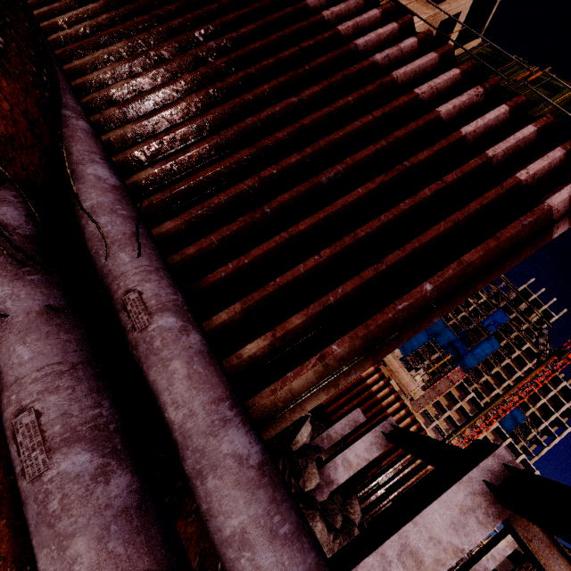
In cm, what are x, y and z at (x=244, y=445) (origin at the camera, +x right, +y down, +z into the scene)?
(-33, 128, 228)

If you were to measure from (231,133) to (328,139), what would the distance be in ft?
4.81

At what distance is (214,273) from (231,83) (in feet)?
11.2

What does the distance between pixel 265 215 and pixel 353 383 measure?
54.4ft

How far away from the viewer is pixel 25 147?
2838 mm

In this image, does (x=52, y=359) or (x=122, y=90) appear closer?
(x=52, y=359)

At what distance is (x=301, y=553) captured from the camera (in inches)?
80.0

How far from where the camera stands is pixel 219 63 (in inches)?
192

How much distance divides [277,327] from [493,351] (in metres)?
95.0

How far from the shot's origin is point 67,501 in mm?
1619

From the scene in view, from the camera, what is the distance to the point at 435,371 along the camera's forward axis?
74.5m

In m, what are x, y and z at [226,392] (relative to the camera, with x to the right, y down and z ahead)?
(-0.52, 0.93, 2.49)

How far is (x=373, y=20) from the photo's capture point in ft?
17.0

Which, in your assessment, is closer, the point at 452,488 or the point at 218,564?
the point at 218,564

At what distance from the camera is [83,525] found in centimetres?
159

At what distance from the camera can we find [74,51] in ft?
17.1

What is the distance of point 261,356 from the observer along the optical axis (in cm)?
321

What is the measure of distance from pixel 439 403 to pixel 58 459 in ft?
286

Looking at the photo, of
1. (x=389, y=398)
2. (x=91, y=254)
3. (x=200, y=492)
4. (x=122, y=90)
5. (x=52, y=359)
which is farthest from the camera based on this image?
(x=389, y=398)

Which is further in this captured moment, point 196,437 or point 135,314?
point 135,314

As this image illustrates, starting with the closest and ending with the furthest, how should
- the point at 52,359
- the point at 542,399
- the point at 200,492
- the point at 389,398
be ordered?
the point at 52,359 → the point at 200,492 → the point at 389,398 → the point at 542,399

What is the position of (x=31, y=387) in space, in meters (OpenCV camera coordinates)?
(-1.64, 0.66, 1.85)

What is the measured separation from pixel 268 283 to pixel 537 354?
998 inches
